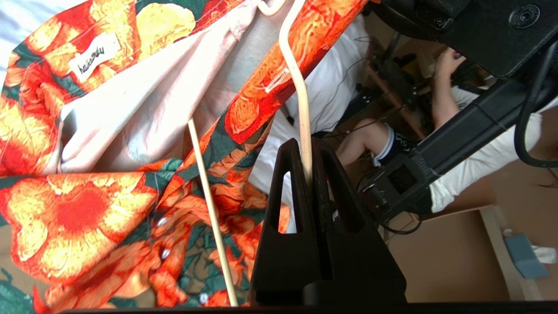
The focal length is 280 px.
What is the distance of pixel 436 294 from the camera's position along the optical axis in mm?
1377

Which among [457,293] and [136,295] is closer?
[136,295]

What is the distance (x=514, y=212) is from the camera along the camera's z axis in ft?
4.285

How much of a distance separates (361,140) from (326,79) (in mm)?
401

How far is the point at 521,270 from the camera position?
1.149m

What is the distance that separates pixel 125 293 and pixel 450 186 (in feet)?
4.579

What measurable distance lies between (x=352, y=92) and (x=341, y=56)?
0.605 feet

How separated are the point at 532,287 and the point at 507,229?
0.834 ft

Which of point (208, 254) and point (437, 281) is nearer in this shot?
point (208, 254)

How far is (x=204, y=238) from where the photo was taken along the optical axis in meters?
0.449

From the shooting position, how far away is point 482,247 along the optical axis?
4.409 feet

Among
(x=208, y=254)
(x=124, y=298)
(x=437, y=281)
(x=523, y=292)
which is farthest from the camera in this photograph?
(x=437, y=281)

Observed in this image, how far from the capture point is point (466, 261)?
136.2 centimetres

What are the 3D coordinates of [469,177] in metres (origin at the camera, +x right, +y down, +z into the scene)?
(0.890, 0.072, 1.295)

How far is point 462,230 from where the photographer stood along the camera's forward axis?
1.431 m

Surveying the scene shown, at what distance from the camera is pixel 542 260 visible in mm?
1126

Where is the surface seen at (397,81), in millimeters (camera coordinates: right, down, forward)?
(503, -340, 1182)
